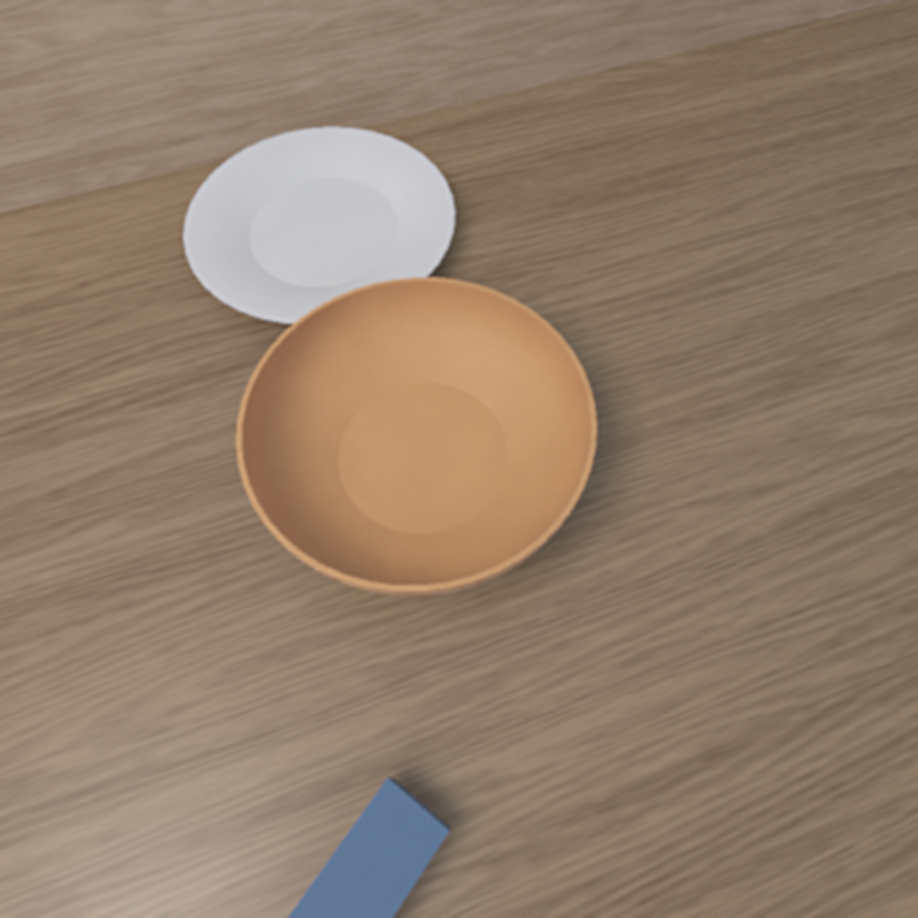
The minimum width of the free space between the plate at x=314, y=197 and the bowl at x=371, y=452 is 1.6 cm.
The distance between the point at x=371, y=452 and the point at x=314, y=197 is 20.1 cm.
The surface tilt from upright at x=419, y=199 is 75 deg.
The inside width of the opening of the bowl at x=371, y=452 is 16.8 cm.
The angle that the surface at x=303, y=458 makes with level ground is 30 deg.
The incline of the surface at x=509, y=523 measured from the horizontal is 29 deg.
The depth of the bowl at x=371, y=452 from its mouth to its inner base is 4.2 cm.
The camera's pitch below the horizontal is 64 deg.
